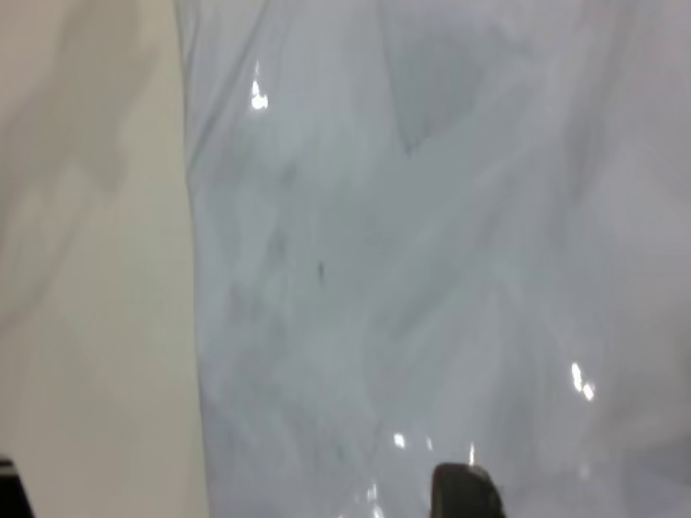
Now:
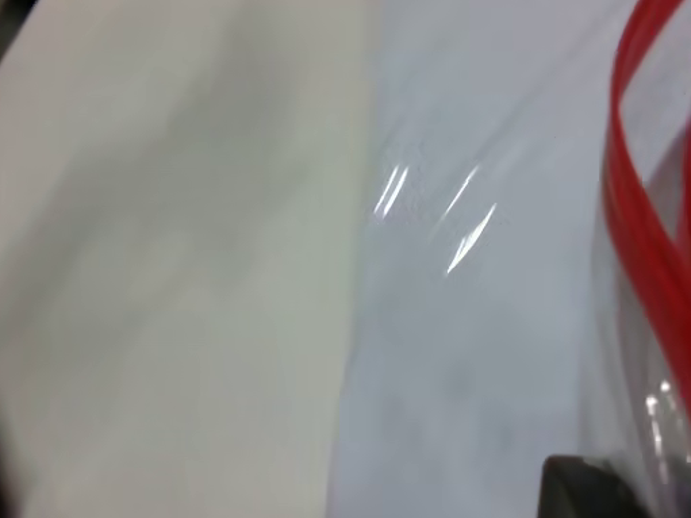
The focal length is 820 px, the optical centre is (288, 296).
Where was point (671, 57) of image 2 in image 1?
out of view
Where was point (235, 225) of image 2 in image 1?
[112, 150]
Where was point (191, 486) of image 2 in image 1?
[115, 388]
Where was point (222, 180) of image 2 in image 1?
[97, 117]
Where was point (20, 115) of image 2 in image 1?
out of view
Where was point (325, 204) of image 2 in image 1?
[171, 99]
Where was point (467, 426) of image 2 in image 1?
[294, 232]
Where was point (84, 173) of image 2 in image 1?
[0, 164]
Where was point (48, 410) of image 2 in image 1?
[6, 380]
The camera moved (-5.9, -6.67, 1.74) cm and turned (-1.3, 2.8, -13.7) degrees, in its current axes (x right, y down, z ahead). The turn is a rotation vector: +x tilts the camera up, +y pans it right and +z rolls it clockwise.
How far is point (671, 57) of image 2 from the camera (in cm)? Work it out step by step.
Match in image 1: out of view, so can't triangulate
Depth ≈ 23.3 cm
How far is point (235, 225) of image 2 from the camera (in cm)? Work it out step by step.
Match in image 1: (112, 150)
Lens distortion: small
Without the rotation = (112, 150) rotated by (1.3, -2.8, 13.7) degrees = (112, 86)
Parallax in y = 86 − 225 = -139 px
Pixels from centre = 86 − 296 = -210 px
Depth = (focal length × move down − pixels from centre × move ahead) ÷ parallax = (820 × (-6.67) − (-210) × 1.74) ÷ (-139) = (-5469.4 − (-365.4)) ÷ (-139) = -5104 ÷ (-139) = 36.7 cm
